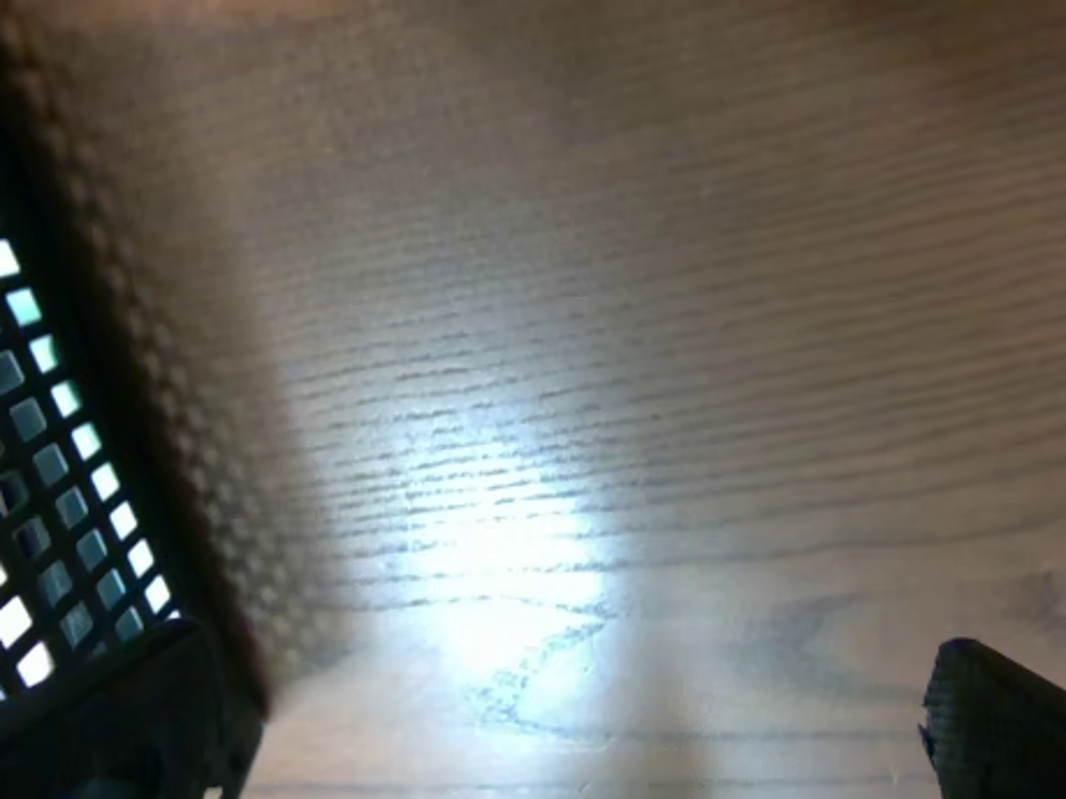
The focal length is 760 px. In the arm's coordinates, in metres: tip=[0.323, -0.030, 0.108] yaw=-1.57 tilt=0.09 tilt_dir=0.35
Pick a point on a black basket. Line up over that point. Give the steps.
Black basket: at (10, 559)
Going straight down, the gripper lands at: (584, 393)
Offset right in the picture: about -0.125 m
Offset up in the picture: about -0.022 m
Picture right, in the arm's axes = (cos(yaw), sin(yaw)) = (cos(-1.57), sin(-1.57)) = (0.001, -1.000)
Picture up, in the arm's axes = (-sin(yaw), cos(yaw)) = (1.000, 0.001)
Move = offset right * picture right + offset up * picture up = -0.125 * (0.001, -1.000) + (-0.022) * (1.000, 0.001) = (-0.022, 0.125) m
New position = tip + move = (0.323, -0.030) + (-0.022, 0.125) = (0.301, 0.095) m
Distance to move = sqrt((-0.022)^2 + 0.125^2) = 0.127 m
Lined up already (within 0.02 m)? 0.127 >= 0.02, so no
